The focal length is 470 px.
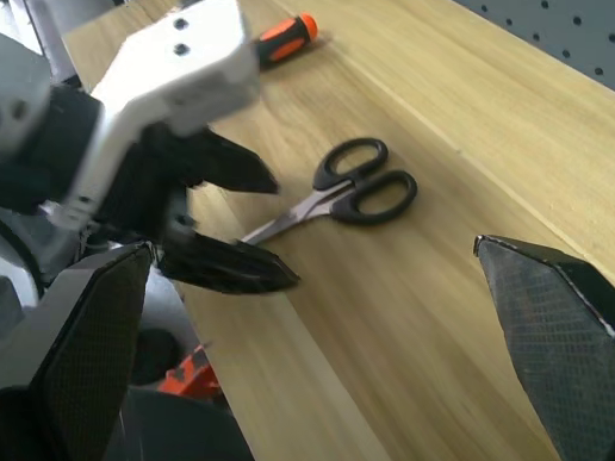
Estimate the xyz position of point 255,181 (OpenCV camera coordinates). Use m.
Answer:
(-0.031, -0.029, 0.275)

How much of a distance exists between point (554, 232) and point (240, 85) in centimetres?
19.4

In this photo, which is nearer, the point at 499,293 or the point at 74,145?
the point at 499,293

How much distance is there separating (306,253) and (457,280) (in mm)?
88

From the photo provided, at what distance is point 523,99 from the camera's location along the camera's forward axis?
0.327m

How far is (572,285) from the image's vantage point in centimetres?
7.7

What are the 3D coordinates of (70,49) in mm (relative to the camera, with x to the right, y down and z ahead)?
(-258, -198, 486)

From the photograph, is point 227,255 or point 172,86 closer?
point 172,86

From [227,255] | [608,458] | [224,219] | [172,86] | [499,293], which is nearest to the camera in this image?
[608,458]

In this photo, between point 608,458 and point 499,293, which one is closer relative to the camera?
point 608,458

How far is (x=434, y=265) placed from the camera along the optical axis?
0.273 metres

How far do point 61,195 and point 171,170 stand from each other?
4.7cm

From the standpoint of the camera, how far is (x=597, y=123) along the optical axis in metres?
0.305

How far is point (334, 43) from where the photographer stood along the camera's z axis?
0.398 m

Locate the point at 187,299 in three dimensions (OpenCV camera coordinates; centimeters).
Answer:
(-7.5, 4.3, 28.9)

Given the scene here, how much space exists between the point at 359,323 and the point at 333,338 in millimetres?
17

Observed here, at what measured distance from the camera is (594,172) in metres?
0.286

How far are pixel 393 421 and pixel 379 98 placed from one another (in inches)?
8.86

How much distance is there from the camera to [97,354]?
73 millimetres

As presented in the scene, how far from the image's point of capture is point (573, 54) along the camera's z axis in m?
0.325

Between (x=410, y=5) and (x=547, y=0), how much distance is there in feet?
0.394

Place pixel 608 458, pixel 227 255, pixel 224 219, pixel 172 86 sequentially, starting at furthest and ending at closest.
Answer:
pixel 224 219, pixel 227 255, pixel 172 86, pixel 608 458

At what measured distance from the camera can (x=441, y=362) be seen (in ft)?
0.804
